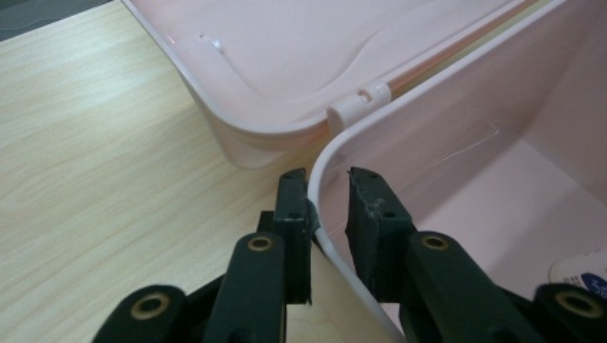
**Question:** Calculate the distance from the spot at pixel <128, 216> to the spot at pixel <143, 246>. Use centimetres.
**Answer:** 2.5

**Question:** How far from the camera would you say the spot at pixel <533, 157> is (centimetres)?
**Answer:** 23.5

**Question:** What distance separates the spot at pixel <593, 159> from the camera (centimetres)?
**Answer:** 21.4

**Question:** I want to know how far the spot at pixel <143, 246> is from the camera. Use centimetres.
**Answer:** 20.1

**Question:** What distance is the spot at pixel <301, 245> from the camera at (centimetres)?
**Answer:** 7.5

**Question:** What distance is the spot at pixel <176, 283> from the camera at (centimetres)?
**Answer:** 19.1

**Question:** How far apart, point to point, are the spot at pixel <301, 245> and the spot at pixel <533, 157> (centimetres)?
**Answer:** 23.9

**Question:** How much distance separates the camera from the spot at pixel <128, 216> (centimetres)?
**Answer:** 21.0

